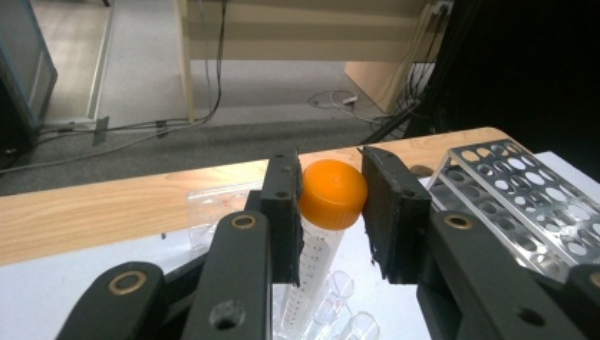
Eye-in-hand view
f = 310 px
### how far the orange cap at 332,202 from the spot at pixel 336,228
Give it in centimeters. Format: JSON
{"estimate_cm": 1.0}

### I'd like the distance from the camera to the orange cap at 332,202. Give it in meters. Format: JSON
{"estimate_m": 0.095}

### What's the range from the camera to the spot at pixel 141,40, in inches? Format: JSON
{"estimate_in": 86.4}

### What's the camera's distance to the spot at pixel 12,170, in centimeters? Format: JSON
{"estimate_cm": 114.4}

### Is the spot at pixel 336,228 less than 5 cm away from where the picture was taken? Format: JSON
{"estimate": false}

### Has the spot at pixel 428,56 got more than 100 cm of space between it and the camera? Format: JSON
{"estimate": true}

